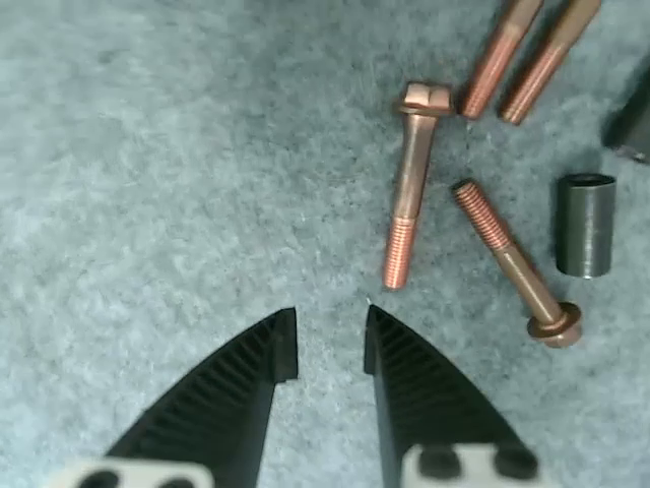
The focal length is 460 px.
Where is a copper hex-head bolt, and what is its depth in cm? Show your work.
Location: (554, 325)
Edges: (457, 202), (572, 343)
Span in the image = √((572 - 457)² + (343 - 202)²) = 182 px
True span ≈ 6.9 cm
Distance from the camera = focal length · true span / span in the image = 460 · 6.9 / 182 = 17.4 cm
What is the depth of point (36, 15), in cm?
15.3
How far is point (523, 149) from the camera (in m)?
0.165
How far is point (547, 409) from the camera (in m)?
0.205
